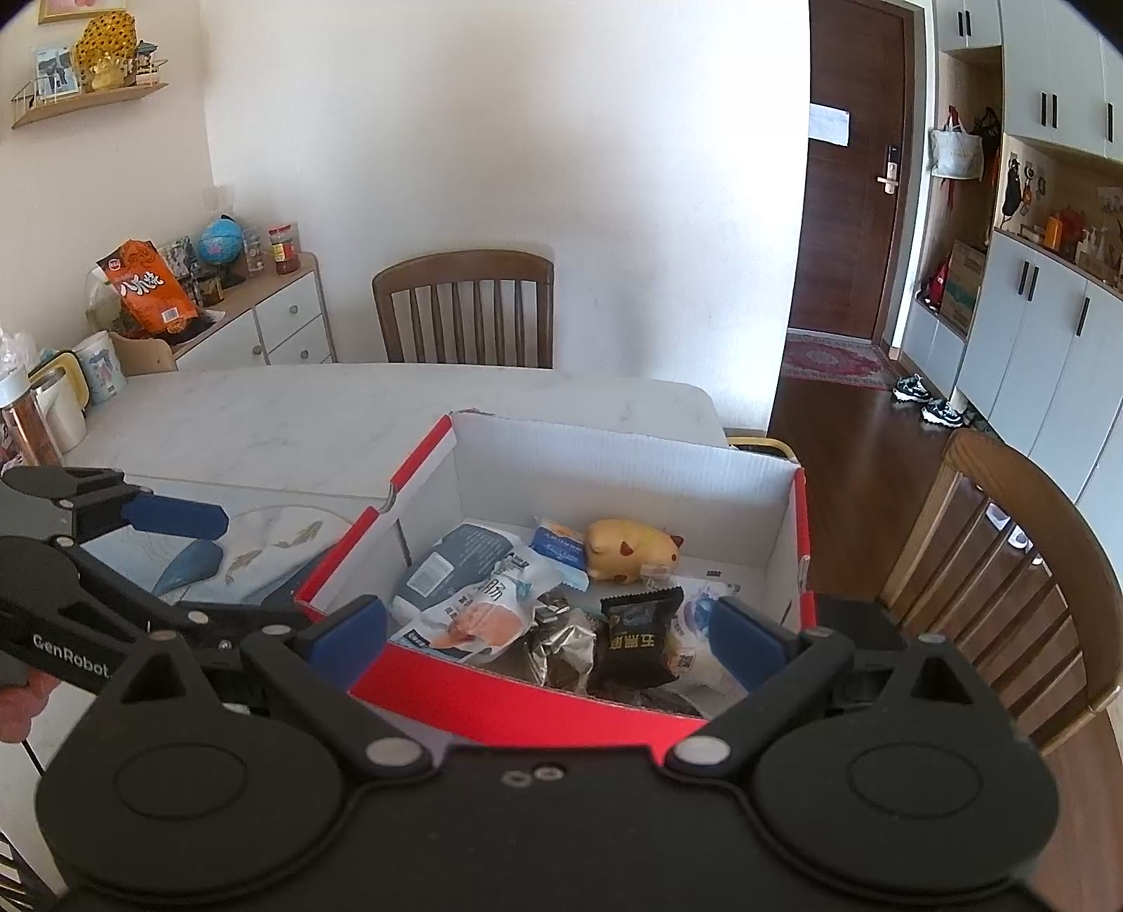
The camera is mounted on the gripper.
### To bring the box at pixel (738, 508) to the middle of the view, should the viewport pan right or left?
Right

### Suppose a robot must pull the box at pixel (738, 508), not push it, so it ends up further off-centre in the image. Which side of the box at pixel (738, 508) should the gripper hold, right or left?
Right

